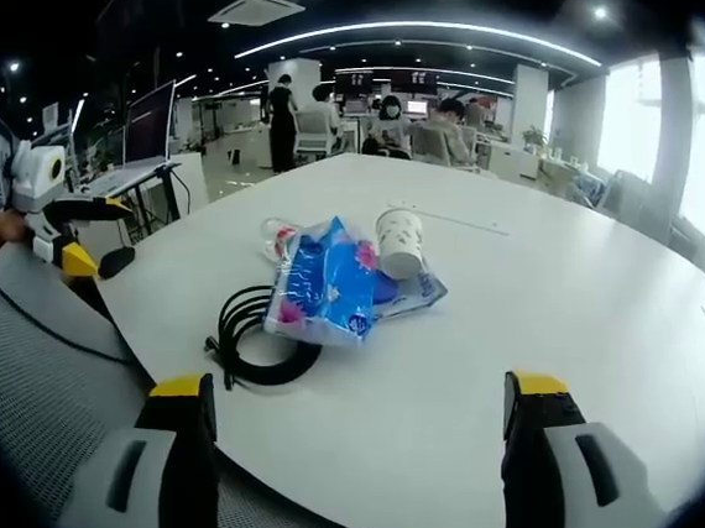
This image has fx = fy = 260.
(1) Which one is more in the foreground, the surface at (223,110) or the surface at (287,200)?
Solution: The surface at (287,200) is closer.
(2) Estimate how far from the lens the surface at (189,115) is.
Solution: It's 14.2 feet away.
(3) Could you figure out which of the surface at (475,118) and the surface at (542,166) is farther away?
Solution: The surface at (475,118) is further.
(4) How much extra depth does the surface at (426,46) have over the surface at (440,314)?
Solution: 11.3 feet farther.
